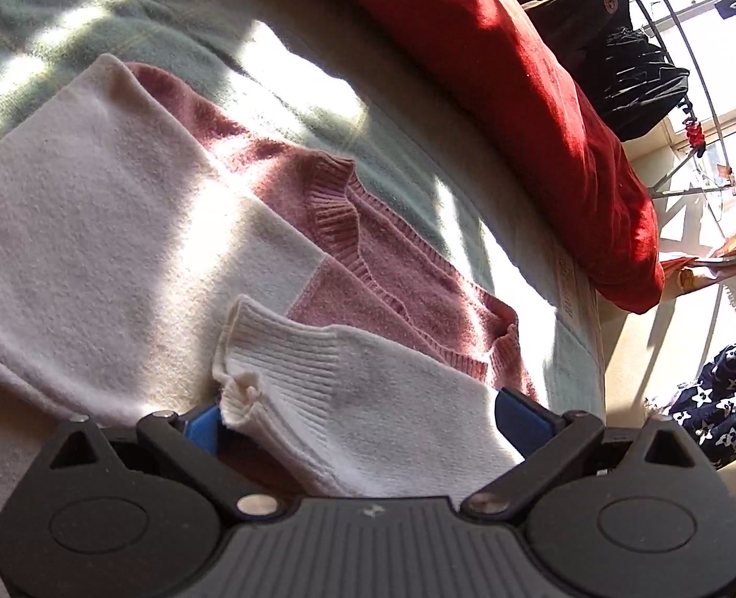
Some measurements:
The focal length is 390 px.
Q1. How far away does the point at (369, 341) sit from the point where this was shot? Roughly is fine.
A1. Around 191 millimetres.

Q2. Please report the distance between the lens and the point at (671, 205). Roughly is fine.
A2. Somewhere near 1683 millimetres.

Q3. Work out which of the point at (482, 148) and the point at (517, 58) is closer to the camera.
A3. The point at (517, 58) is closest.

